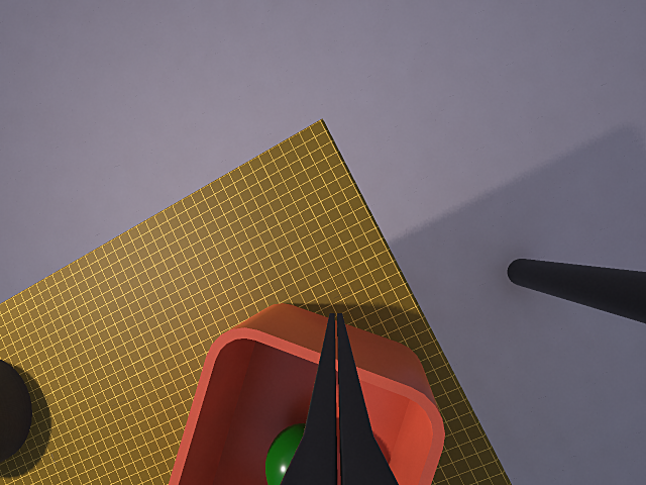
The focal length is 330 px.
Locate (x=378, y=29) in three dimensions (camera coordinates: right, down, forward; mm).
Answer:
(193, -747, 1167)

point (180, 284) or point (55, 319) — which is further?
point (55, 319)

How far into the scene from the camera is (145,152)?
1310 mm

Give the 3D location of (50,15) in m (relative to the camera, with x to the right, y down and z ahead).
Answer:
(-1.130, -0.941, 1.379)

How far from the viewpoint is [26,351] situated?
1.123 ft

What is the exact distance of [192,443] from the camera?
22.2cm

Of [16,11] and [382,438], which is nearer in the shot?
[382,438]

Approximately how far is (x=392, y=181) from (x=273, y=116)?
50.0 cm

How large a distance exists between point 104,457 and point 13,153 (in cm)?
164.8

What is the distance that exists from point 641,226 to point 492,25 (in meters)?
0.803

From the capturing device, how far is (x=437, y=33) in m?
1.135

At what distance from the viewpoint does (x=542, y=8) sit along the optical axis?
1.083 m

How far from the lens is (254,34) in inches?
48.77

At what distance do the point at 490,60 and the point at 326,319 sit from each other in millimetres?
1201

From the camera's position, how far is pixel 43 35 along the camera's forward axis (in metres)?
1.384

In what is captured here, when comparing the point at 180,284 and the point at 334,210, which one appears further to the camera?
the point at 180,284

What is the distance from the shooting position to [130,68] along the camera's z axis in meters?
1.320
